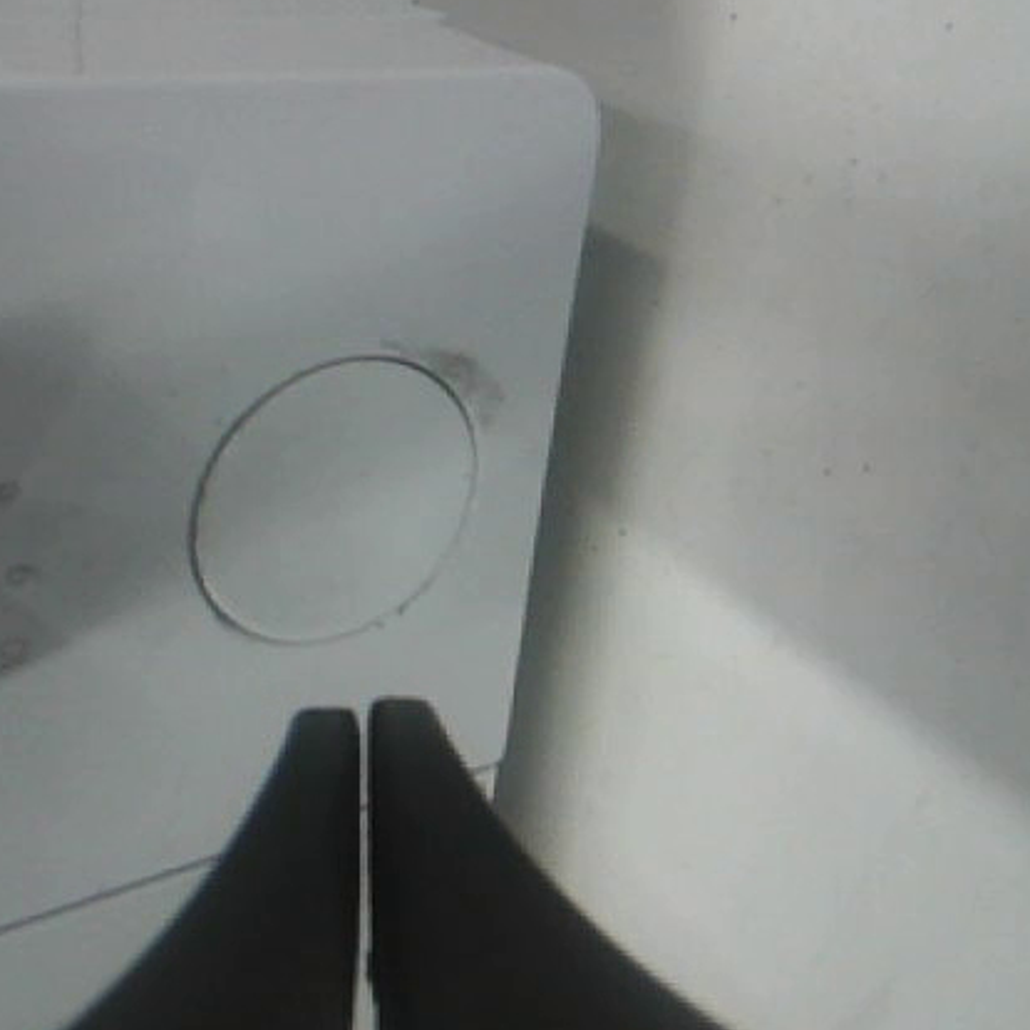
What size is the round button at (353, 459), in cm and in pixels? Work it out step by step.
Real size ≈ 3.3 cm
Edges: (266, 635), (402, 362)
Apparent size = √((402 - 266)² + (635 - 362)²) = 305 px
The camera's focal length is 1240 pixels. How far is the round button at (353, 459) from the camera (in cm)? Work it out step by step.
Distance = focal length · real size / apparent size = 1240 · 3.3 / 305 = 13.4 cm
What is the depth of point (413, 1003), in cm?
8.0
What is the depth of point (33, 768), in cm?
13.0
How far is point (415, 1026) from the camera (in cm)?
8.0
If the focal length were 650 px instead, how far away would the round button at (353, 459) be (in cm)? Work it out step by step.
Distance = focal length · real size / apparent size = 650 · 3.3 / 305 = 7.0 cm
